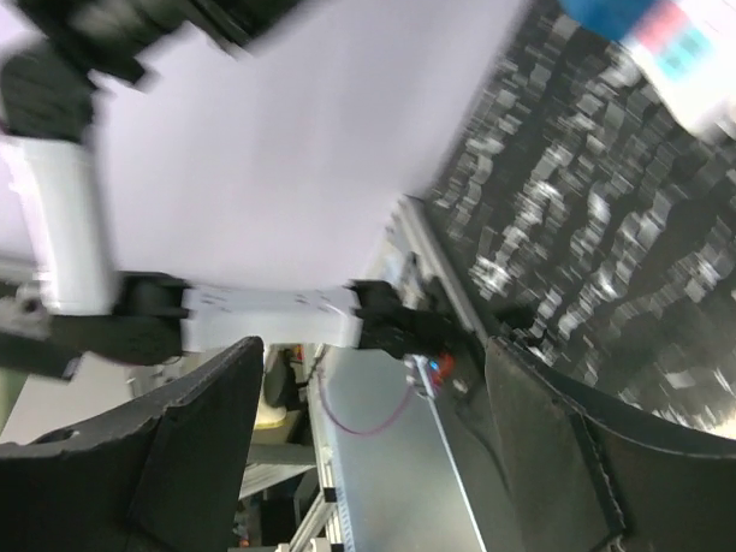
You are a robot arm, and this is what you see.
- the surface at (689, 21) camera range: 14.2 inches
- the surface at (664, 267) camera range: 14.8 inches
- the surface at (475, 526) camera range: 20.6 inches
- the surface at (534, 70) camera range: 22.7 inches
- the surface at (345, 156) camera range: 31.1 inches
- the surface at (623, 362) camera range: 15.5 inches
